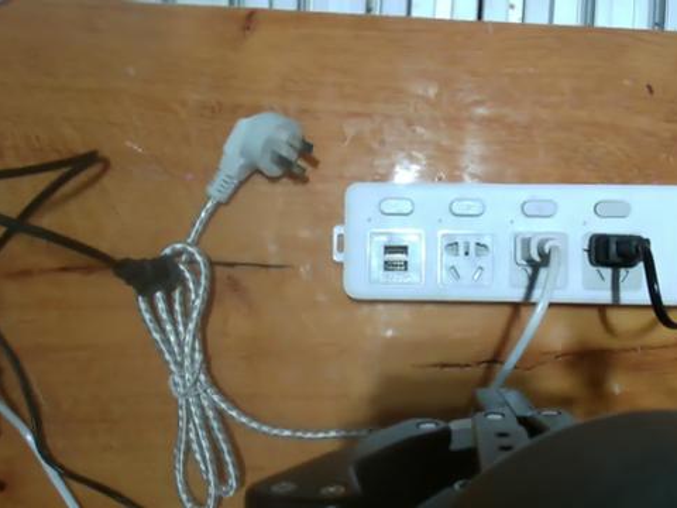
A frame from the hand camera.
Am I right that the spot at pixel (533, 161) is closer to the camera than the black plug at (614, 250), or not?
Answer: Nope
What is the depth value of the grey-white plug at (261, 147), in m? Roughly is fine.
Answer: 0.38 metres
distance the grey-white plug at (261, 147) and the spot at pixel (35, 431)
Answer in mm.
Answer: 231 millimetres
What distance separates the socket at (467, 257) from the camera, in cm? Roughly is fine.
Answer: 37 centimetres
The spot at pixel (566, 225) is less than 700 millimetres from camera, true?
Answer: Yep
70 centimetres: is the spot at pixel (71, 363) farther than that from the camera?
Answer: Nope
